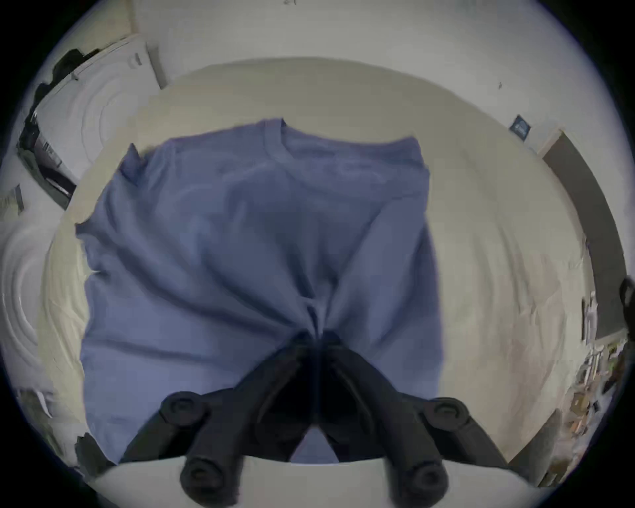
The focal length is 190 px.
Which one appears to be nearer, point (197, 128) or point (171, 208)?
point (171, 208)

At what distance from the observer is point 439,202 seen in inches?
6.72

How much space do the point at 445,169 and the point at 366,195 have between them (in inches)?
5.21

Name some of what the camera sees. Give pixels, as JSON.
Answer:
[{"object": "blue short-sleeved shirt", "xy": [261, 220]}]

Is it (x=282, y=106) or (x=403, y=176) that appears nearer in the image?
(x=403, y=176)

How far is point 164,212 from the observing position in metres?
0.174

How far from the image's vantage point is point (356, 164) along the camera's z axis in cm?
18.4

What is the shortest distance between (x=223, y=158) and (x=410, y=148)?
0.749 feet

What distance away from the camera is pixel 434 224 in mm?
170

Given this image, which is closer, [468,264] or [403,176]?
[468,264]

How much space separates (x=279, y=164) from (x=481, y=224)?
0.246 m

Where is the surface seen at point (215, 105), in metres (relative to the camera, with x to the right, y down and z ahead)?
(-0.186, -0.272, 0.237)

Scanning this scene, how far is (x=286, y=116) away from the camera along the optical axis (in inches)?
8.28

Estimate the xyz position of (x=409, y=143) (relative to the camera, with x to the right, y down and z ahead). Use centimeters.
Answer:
(12.0, -14.6, 19.9)

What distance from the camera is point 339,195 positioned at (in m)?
0.181

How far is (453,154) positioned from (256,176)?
0.950 feet

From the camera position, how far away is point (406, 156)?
0.623 feet

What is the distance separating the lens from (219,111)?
22.5 centimetres
